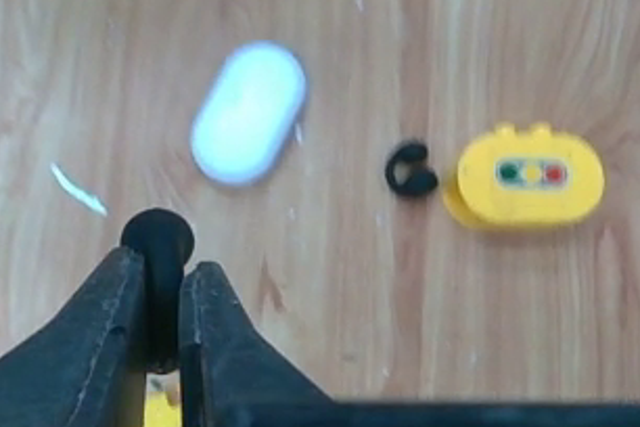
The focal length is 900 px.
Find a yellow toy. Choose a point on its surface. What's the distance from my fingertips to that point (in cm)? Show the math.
Where the fingertips would meet: pixel (164, 278), depth ≈ 14.9 cm
Yellow toy: pixel (526, 185), depth ≈ 38.6 cm
Forward = object depth − fingertip depth = 38.6 − 14.9 = 23.7 cm
Right of the fingertips ≈ 14.6 cm
Down from the fingertips ≈ -1.1 cm
Straight-line distance = √(forward² + right² + down²) = √(23.7² + 14.6² + (-1.1)²) = 27.9 cm
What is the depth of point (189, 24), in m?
0.432
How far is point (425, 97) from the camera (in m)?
0.425
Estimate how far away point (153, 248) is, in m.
0.147
